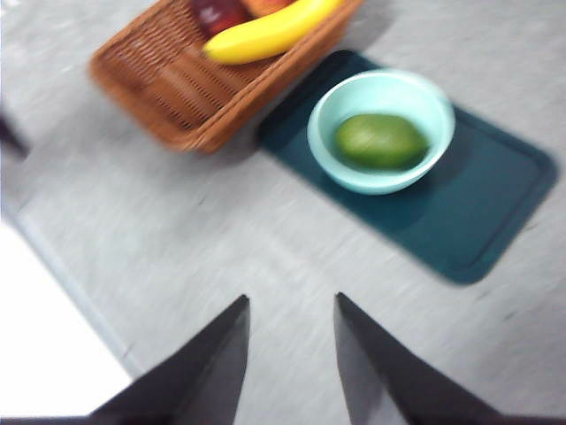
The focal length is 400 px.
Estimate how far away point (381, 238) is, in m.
0.370
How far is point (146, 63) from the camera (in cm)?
48.1
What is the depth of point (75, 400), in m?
0.352
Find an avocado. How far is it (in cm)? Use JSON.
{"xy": [380, 141], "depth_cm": 35.1}
